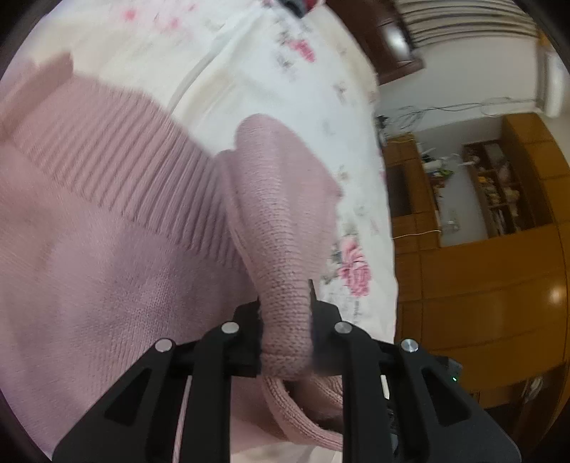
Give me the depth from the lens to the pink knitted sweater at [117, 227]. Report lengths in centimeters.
10.5
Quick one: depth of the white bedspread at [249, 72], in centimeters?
25.2
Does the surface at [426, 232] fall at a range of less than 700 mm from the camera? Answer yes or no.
No.
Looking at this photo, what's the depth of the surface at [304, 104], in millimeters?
352
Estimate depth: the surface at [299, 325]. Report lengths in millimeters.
82
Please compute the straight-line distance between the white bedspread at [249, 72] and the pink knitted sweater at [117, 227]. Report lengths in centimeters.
28.1
